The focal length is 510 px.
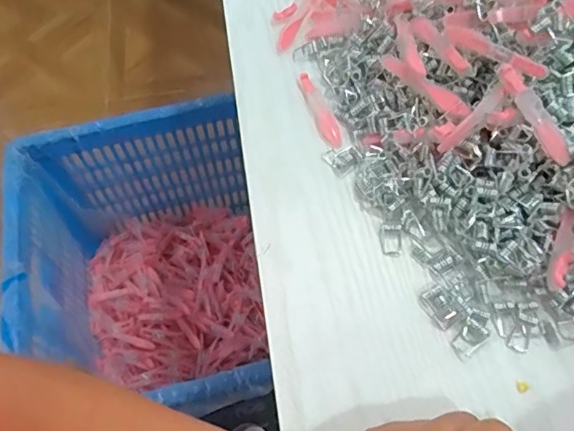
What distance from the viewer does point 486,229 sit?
0.345 m

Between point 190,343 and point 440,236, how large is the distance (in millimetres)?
710

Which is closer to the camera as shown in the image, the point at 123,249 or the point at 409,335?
the point at 409,335

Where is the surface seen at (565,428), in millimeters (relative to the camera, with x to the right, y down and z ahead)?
(159, 122, 290)

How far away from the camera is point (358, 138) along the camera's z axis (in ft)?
1.315

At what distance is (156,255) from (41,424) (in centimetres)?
82.9

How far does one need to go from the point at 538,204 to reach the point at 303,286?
0.548ft

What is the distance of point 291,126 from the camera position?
414mm

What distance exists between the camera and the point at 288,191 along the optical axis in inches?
14.92

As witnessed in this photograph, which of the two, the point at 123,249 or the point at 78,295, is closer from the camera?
the point at 78,295

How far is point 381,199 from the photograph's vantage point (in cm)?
36.8

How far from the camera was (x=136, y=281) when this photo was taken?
101.9 cm

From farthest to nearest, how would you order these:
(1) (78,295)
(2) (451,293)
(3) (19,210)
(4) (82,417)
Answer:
(1) (78,295) → (3) (19,210) → (2) (451,293) → (4) (82,417)

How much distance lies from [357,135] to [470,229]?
11.5 cm

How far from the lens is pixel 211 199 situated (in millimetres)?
1137

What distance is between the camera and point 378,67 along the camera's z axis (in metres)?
0.413

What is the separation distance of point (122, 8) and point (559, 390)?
172.2 centimetres

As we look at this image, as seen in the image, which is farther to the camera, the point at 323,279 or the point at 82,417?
the point at 323,279

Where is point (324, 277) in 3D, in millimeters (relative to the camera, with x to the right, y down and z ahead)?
(25, 42, 341)

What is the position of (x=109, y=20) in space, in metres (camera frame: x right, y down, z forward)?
(-0.570, -0.627, 1.630)

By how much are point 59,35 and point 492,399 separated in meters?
1.681

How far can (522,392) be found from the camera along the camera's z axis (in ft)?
0.989

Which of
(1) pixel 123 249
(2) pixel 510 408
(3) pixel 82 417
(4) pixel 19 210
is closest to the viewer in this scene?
(3) pixel 82 417
